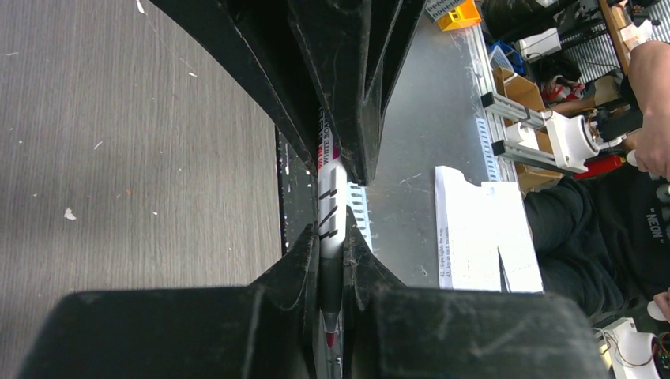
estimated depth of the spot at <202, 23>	8.2 cm
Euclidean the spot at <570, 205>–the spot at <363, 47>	112.4 cm
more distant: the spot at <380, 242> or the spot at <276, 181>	the spot at <380, 242>
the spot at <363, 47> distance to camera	7.8 cm
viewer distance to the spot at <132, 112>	32.4 cm
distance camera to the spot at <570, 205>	97.5 cm
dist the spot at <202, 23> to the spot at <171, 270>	28.0 cm
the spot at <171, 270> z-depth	31.0 cm
